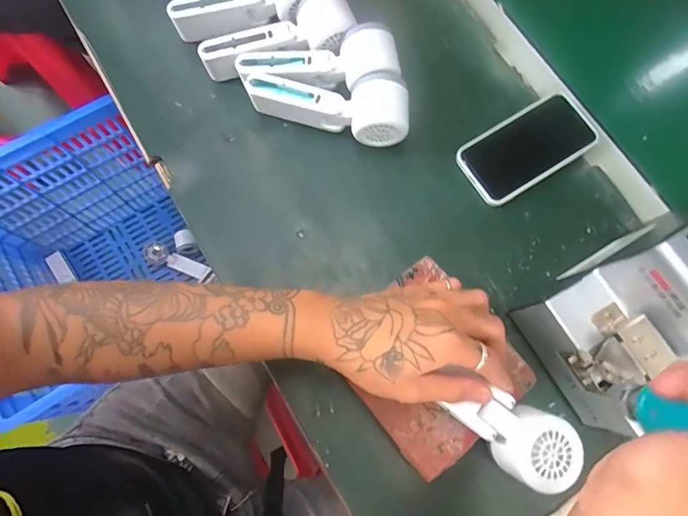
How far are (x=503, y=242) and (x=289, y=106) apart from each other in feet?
0.853

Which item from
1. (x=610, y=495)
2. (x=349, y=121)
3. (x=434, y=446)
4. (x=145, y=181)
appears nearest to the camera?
(x=610, y=495)

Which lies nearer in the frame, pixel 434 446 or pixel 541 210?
pixel 434 446

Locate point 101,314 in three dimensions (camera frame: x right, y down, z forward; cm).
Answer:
(-17.4, 4.1, 30.6)

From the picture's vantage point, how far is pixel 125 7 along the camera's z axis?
517 mm

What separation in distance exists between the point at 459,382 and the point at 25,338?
1.010 ft

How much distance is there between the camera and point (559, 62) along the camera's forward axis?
38.01 inches

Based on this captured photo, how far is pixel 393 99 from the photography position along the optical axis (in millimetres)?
416

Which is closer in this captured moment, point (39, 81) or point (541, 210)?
point (541, 210)

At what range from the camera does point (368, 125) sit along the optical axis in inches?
16.57

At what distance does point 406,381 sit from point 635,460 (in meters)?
0.138

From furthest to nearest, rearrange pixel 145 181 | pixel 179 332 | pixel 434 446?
pixel 145 181, pixel 434 446, pixel 179 332

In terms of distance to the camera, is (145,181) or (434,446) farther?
(145,181)

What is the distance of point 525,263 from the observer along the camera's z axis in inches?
17.33

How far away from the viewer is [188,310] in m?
0.316

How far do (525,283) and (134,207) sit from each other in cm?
106.9

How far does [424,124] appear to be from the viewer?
18.34 inches

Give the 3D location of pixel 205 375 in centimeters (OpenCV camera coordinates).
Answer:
(-17.8, 15.0, 54.6)

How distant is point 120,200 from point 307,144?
2.769 feet

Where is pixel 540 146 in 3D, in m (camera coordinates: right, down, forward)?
(0.212, -0.120, 0.457)

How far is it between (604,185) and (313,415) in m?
0.383

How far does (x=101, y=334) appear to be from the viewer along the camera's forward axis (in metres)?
0.303

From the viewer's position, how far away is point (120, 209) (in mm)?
1140
